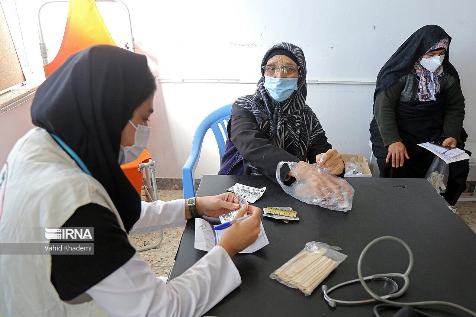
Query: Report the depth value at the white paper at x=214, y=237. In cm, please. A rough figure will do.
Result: Approximately 129 cm.
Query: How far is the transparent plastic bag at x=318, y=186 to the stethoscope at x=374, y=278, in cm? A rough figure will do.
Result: Approximately 44 cm.
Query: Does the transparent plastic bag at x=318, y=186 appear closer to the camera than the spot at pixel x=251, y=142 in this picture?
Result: Yes.
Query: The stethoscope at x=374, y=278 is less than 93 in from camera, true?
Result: Yes.
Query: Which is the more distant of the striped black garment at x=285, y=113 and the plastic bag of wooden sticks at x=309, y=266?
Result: The striped black garment.
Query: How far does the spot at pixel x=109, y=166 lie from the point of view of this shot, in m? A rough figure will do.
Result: Approximately 1.05 m.
